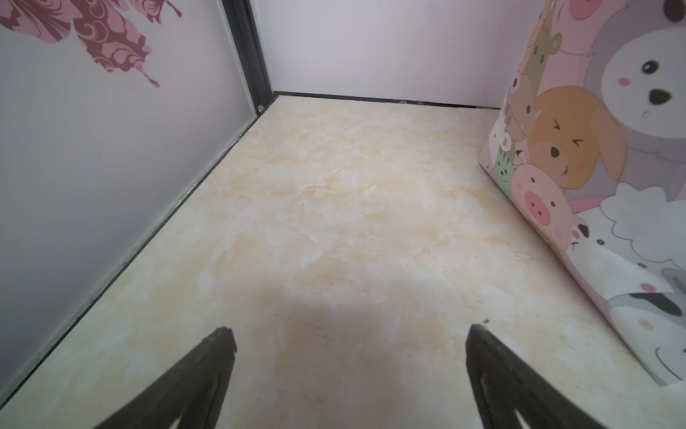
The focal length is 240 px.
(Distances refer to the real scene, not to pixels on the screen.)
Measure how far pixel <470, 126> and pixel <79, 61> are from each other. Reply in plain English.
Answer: Close to 43.5 cm.
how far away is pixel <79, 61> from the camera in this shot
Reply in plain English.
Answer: About 21.4 cm.
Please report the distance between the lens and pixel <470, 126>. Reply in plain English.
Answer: I'd estimate 34.1 cm.
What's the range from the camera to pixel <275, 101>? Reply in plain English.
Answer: Pixel <275, 101> sits about 41.0 cm away.
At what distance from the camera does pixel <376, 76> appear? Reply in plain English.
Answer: The camera is 40.9 cm from pixel <376, 76>.
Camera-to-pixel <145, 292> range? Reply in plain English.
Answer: 19.2 cm.
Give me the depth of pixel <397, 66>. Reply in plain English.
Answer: Its depth is about 39.2 cm.
